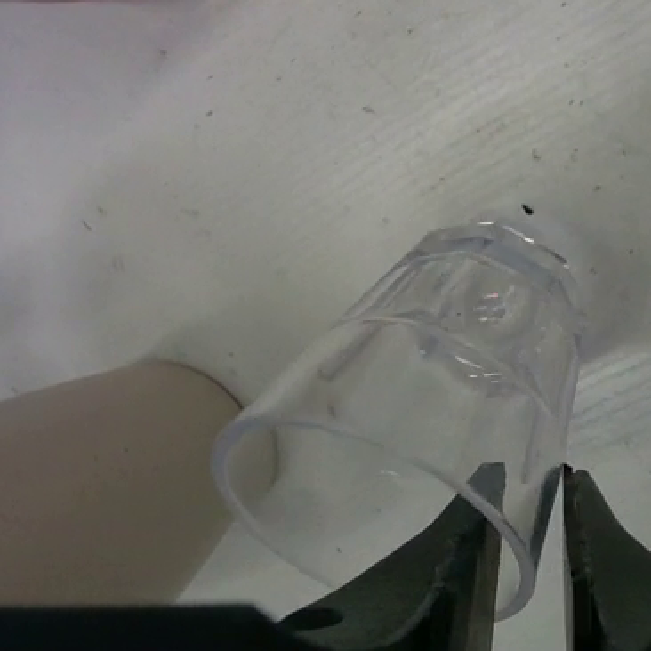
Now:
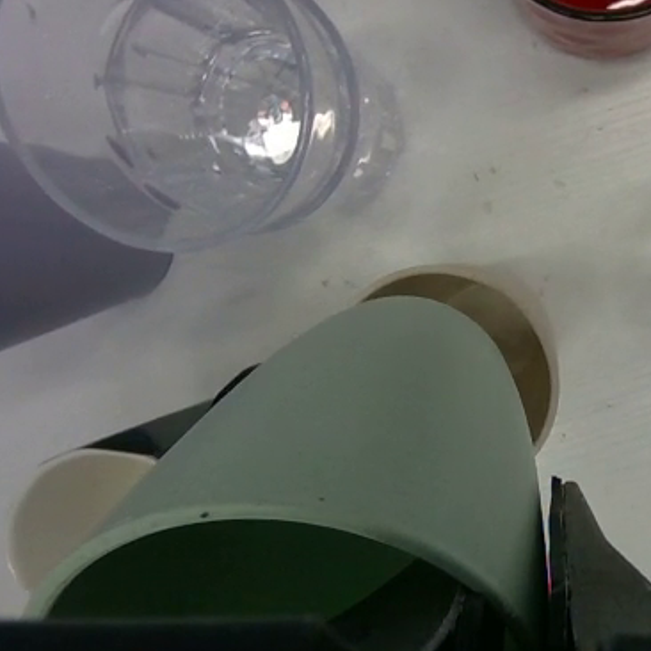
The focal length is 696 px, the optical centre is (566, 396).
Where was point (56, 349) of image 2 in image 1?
out of view
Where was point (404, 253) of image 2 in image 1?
[57, 345]
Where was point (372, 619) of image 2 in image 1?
on the gripper
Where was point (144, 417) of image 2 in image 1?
out of view
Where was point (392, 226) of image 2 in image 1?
[27, 313]
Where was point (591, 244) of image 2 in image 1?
[267, 297]
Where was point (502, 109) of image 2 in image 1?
[71, 116]
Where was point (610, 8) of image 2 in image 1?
out of view
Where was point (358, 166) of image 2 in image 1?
out of view
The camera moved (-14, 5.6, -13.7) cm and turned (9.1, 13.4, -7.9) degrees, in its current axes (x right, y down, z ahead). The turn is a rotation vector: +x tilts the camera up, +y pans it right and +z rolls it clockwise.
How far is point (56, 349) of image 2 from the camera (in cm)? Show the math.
Match in image 1: out of view, so can't triangulate
Estimated depth ≈ 34.2 cm
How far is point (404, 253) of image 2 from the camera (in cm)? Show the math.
Match in image 1: (57, 345)
Lens distortion: too large to triangulate
Estimated depth ≈ 32.1 cm
